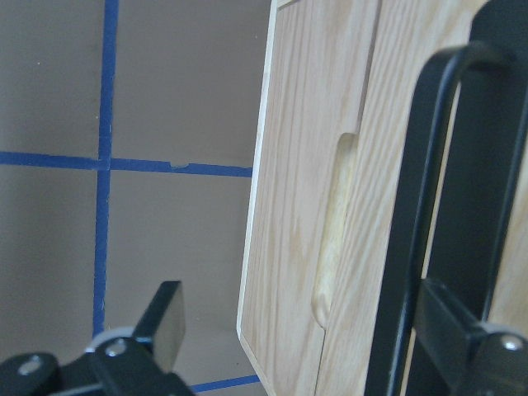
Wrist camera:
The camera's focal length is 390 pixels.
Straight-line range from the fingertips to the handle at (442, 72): 9.7 cm.
